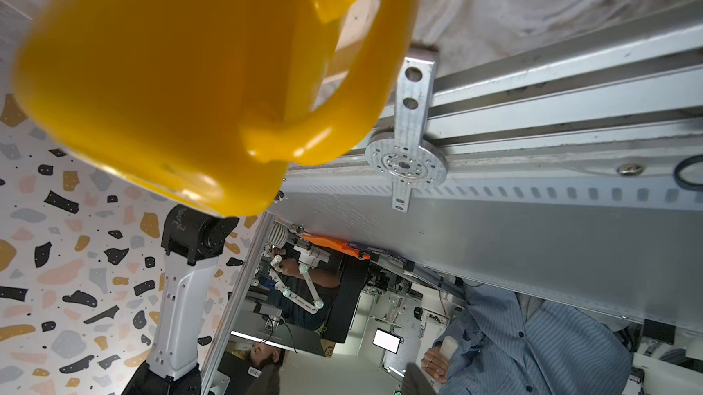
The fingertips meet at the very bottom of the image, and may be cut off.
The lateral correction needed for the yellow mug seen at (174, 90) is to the left.
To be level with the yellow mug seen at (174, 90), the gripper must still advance 1.4 cm.
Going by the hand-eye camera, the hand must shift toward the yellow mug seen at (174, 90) up.
